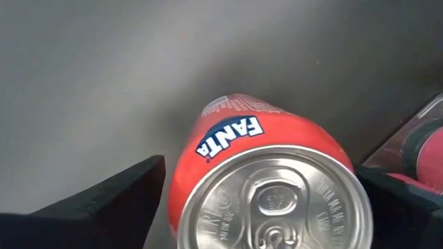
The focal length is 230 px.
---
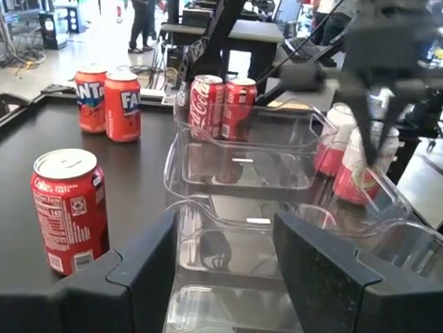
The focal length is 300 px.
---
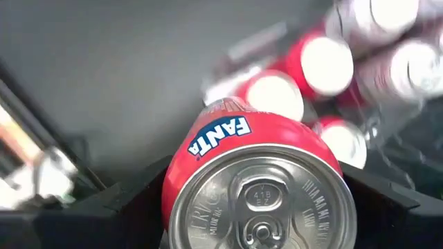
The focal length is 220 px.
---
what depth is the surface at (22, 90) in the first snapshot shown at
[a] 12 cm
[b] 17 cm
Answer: [b] 17 cm
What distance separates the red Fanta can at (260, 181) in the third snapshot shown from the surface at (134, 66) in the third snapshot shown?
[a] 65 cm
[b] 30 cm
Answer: [b] 30 cm
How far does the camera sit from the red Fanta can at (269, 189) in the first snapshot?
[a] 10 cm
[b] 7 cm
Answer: [b] 7 cm
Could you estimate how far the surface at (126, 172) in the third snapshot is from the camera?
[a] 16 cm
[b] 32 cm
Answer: [b] 32 cm
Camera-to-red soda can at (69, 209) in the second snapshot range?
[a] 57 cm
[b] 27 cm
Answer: [b] 27 cm
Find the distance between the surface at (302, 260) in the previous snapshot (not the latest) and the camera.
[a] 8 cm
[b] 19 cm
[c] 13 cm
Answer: [a] 8 cm
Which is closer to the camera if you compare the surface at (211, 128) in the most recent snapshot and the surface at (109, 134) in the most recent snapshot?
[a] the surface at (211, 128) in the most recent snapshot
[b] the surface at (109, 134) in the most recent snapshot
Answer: [a] the surface at (211, 128) in the most recent snapshot
